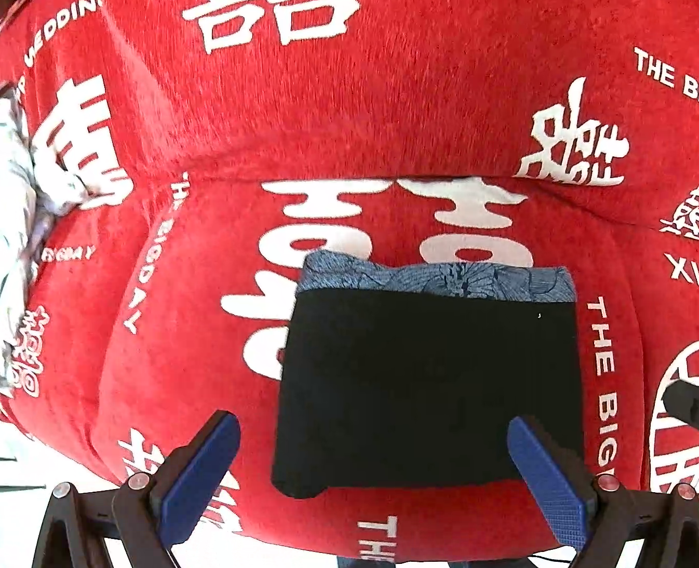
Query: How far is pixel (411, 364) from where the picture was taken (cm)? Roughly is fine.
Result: 25 centimetres
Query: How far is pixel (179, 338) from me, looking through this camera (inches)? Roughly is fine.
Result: 14 inches
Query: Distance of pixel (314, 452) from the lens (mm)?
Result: 234 millimetres
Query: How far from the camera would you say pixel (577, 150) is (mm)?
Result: 323 millimetres
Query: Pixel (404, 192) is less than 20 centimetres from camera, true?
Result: nope
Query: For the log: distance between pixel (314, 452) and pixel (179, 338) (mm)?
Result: 227 millimetres
